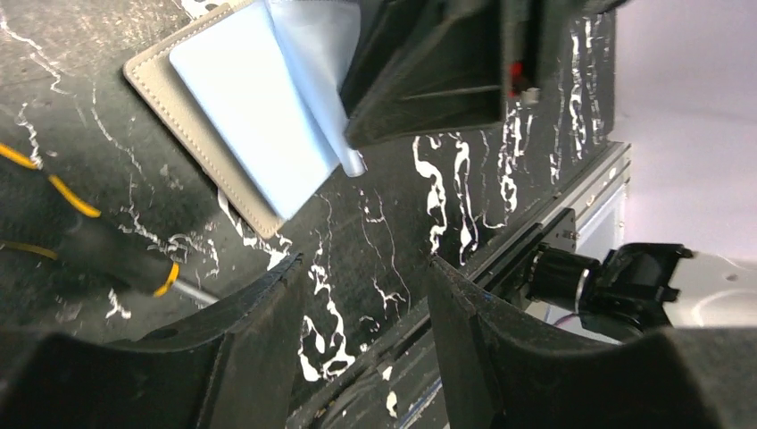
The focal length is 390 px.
(1) How far are the fingers' ends from the black-and-yellow screwdriver?
(A) 11.4 cm
(B) 7.4 cm
Solution: A
(2) What is the distance that the fingertips are from the card holder located at (153,78)?
(A) 59.3 cm
(B) 12.4 cm
(C) 5.7 cm
(D) 27.1 cm
Solution: B
(3) Left or right of the gripper: the pale blue credit card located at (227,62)?
(A) left
(B) right
Solution: A
(4) Please tell me the depth of the pale blue credit card as seen from the camera.
(A) 17.5 cm
(B) 24.9 cm
Solution: A
